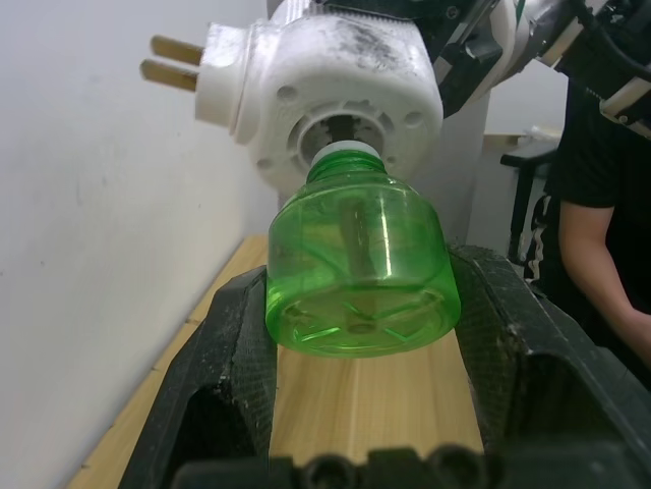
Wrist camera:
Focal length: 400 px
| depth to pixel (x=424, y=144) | 11.8cm |
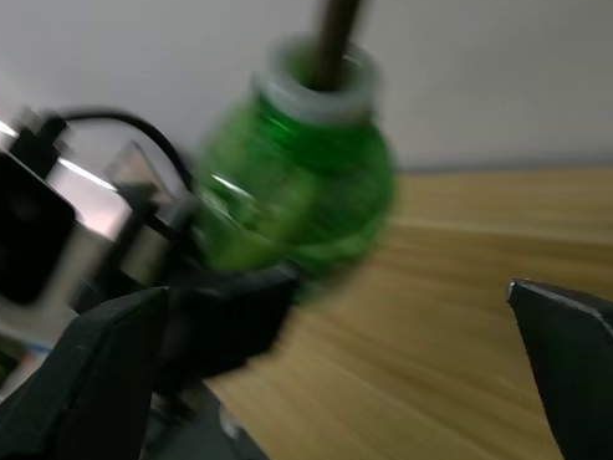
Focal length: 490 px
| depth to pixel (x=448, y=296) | 36.2cm |
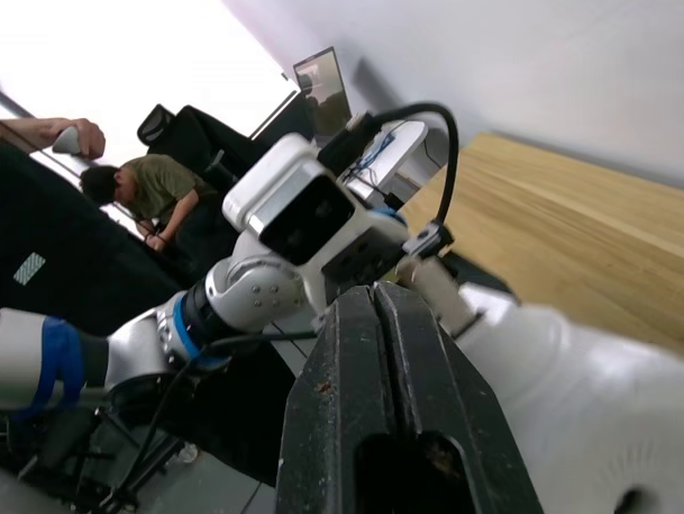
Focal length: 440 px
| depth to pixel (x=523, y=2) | 36.7cm |
